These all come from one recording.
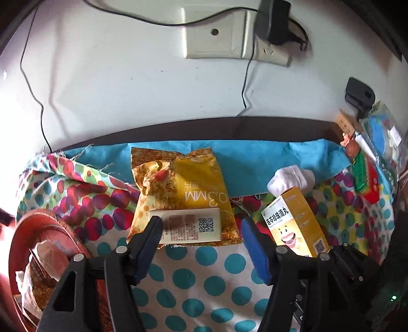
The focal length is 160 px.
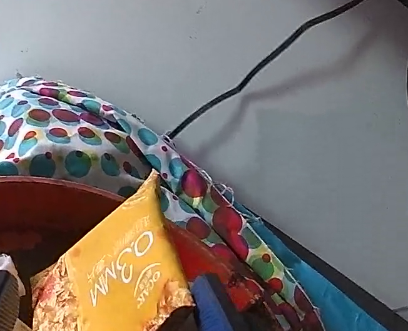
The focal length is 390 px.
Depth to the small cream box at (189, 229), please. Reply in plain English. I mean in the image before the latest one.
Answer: Estimated at 12.3 cm.
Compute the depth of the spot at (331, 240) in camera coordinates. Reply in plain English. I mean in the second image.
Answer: Roughly 47.9 cm.
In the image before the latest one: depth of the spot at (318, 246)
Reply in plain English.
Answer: Somewhere near 10.8 cm.
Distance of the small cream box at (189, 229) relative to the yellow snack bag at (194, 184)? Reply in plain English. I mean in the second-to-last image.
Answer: The distance is about 5.4 cm.
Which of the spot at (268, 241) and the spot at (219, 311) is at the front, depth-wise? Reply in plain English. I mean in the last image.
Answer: Pretty sure it's the spot at (219, 311).
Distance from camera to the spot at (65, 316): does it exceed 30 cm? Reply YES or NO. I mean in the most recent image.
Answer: NO
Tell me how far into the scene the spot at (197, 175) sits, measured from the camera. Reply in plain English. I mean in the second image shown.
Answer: The depth is 40.6 cm.
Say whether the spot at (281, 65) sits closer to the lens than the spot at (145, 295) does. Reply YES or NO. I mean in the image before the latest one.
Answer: NO
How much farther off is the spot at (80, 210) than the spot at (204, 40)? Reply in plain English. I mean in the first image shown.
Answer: I'd say 2.7 cm.
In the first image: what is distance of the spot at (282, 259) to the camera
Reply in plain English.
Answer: About 6.4 cm.
